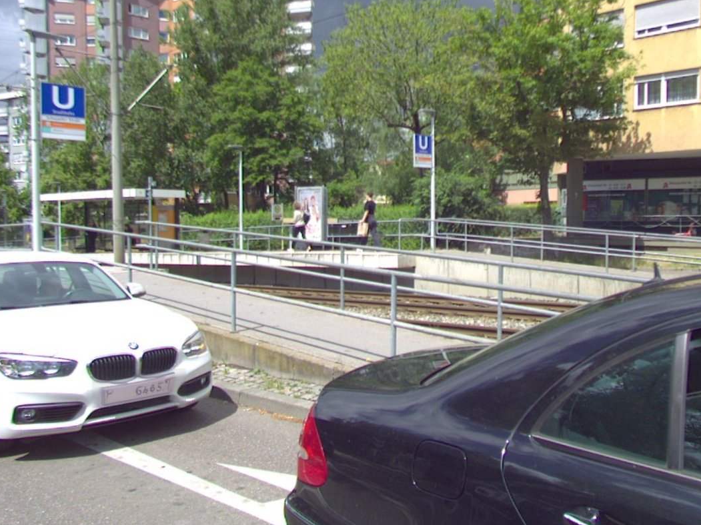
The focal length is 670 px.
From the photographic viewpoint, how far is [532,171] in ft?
87.5

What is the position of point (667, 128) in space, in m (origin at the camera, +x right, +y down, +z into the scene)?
(12.23, -5.00, 24.80)

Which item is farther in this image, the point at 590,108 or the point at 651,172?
the point at 651,172

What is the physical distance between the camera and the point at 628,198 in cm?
2996

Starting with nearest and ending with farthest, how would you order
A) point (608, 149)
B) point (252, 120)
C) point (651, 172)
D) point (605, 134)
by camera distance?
point (605, 134) < point (608, 149) < point (651, 172) < point (252, 120)

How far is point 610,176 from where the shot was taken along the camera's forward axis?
3003 centimetres

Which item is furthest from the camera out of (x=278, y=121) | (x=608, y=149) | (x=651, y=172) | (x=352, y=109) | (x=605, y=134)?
(x=278, y=121)

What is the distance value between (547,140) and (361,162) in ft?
132

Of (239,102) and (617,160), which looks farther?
(239,102)

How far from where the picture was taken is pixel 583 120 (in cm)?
2468

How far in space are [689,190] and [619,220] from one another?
3298 millimetres

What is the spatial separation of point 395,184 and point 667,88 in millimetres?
23925

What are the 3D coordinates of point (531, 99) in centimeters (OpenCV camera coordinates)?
(699, -611, 2510)

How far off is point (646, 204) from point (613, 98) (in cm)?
806

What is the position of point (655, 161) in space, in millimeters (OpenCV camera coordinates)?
(13611, -4361, 28770)

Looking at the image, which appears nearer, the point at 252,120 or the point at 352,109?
the point at 352,109

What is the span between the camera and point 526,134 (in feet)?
76.8

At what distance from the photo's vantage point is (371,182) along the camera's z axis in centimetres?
4811

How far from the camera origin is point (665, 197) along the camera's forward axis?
28.9 meters

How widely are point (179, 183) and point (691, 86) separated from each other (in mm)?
40196

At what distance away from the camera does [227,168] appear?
50.4 meters

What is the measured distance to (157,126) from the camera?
52.6m

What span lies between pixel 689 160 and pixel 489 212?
29.0ft
